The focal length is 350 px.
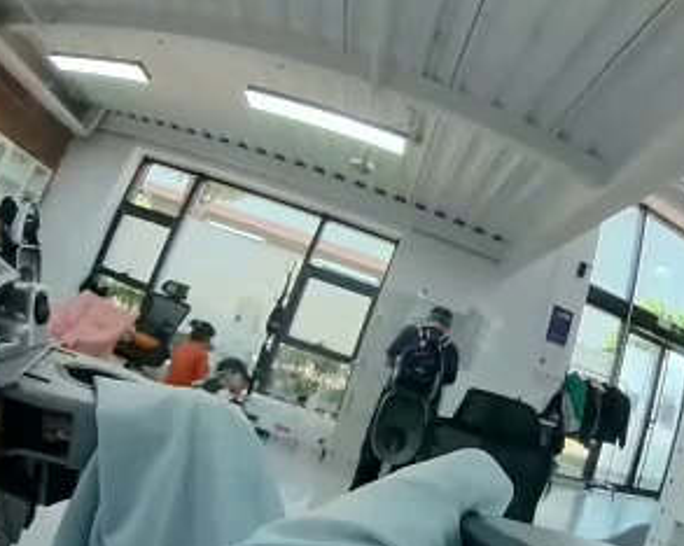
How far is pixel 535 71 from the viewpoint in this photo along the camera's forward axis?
1.681 meters

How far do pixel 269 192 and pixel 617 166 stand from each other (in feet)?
11.619

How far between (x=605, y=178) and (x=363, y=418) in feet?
9.853

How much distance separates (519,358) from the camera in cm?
341.0

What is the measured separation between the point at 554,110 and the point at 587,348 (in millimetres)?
3177

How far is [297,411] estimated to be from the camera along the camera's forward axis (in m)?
3.407

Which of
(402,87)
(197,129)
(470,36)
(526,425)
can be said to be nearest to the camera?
(526,425)

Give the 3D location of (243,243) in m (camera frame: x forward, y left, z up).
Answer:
(4.173, 1.110, 0.336)

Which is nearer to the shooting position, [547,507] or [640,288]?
[547,507]

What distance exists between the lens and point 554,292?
3.570 metres

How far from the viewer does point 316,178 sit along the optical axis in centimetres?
399.0

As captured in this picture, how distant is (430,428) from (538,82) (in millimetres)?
1948

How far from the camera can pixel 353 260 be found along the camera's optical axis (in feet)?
13.290

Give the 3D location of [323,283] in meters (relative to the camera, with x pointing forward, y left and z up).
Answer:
(4.010, 0.209, -0.114)

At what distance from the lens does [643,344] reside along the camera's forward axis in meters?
3.618

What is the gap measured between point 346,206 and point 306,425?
2.304 m

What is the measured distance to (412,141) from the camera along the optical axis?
2834mm

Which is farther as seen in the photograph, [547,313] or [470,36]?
[547,313]

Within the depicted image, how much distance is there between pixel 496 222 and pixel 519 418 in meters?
2.701

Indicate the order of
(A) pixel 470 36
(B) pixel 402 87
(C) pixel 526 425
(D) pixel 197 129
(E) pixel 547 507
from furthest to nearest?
1. (D) pixel 197 129
2. (E) pixel 547 507
3. (B) pixel 402 87
4. (A) pixel 470 36
5. (C) pixel 526 425

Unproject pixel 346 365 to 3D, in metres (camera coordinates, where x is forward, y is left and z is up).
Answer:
(3.766, -0.026, -0.984)

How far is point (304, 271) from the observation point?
159.39 inches

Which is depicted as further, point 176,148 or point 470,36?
point 176,148
